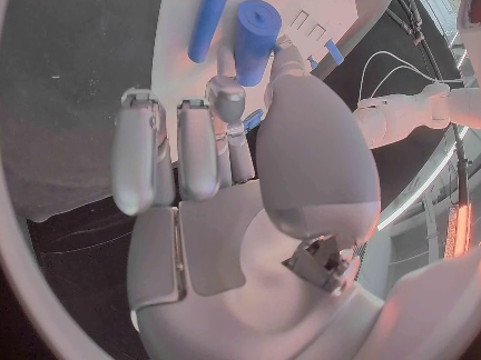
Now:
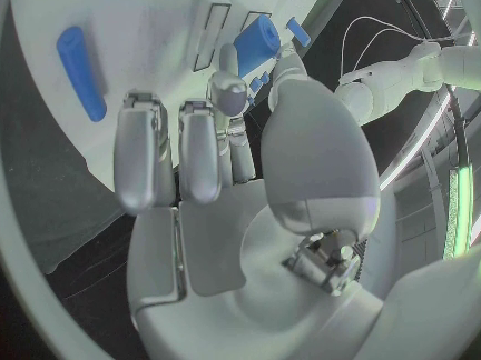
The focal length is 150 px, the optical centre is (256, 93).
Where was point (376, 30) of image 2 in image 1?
[394, 66]
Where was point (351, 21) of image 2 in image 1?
[371, 54]
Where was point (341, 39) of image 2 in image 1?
[361, 69]
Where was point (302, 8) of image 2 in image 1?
[337, 33]
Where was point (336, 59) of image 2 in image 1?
[354, 88]
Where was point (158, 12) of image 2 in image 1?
[268, 0]
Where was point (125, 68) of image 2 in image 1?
[230, 30]
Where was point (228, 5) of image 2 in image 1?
[306, 13]
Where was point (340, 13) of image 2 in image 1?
[362, 46]
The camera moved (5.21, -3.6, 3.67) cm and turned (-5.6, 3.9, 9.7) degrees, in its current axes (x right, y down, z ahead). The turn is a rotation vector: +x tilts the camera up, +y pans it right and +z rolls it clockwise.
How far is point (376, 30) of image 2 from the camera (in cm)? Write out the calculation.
Match in image 1: (394, 66)
Lens distortion: too large to triangulate
Depth ≈ 53.4 cm
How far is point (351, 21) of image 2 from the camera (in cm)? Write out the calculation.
Match in image 1: (371, 54)
Lens distortion: too large to triangulate
Depth ≈ 59.0 cm
